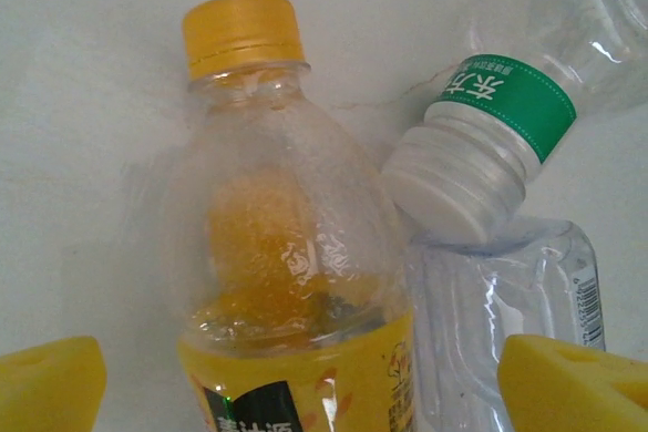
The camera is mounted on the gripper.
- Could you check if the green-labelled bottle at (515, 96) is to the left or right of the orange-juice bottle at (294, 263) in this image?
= right
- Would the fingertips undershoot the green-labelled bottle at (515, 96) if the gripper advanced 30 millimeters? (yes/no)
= Yes.
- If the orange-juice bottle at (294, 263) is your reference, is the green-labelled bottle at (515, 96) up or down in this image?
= up
